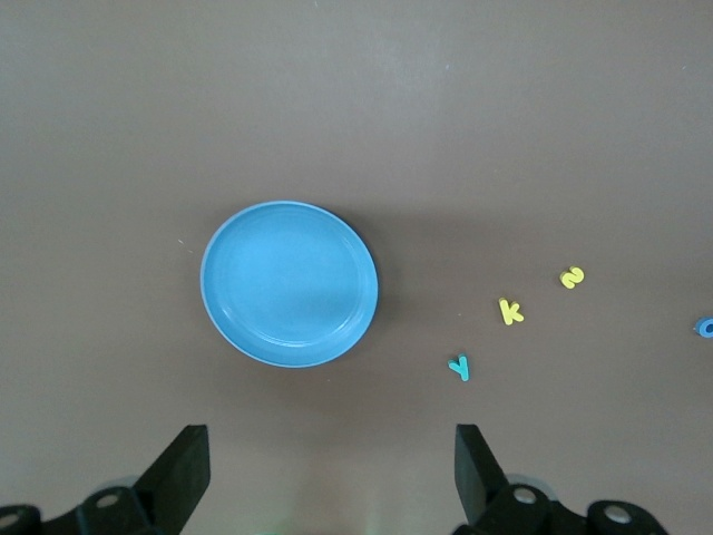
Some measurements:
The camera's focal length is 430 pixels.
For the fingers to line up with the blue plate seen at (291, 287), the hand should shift 0.07 metres to the left.
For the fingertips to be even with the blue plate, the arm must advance 0.34 metres.
